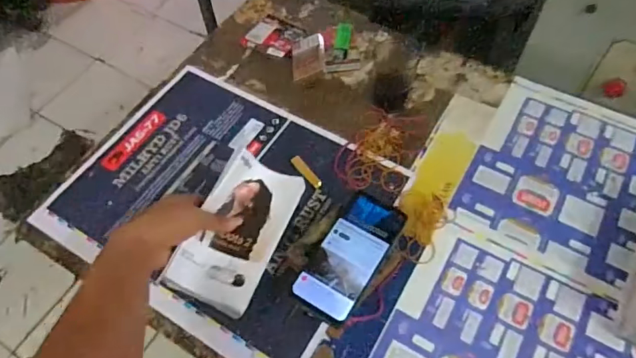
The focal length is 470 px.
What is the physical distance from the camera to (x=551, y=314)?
55.7 centimetres

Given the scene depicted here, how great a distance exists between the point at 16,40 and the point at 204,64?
4.878 feet

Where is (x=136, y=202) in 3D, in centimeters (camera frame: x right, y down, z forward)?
(-25.0, 3.3, 65.1)

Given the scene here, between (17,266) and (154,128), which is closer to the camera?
(154,128)

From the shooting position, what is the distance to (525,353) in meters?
0.537

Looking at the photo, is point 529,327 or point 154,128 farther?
point 154,128

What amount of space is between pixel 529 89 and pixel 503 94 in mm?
43

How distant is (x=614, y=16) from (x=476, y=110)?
8.80 inches

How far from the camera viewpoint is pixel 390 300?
0.568 metres

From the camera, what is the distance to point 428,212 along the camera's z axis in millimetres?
632

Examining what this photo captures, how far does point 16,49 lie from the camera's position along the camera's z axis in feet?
5.927

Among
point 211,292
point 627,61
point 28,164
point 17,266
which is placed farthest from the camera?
point 28,164

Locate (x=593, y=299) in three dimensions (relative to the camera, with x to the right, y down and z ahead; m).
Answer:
(0.329, 0.144, 0.565)

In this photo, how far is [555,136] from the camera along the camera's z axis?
693 mm

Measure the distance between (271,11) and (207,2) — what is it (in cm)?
63.5

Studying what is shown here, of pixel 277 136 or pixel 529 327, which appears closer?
pixel 529 327

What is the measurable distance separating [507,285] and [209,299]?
1.178 ft

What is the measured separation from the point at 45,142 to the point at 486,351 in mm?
1599

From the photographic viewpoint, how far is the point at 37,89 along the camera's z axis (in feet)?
5.420

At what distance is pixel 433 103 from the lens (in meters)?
0.731

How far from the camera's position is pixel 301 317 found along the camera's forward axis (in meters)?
0.560

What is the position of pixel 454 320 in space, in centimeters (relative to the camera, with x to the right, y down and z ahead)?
(16.1, 16.8, 56.0)

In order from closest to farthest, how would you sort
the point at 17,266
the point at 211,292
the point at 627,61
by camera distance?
the point at 211,292
the point at 627,61
the point at 17,266
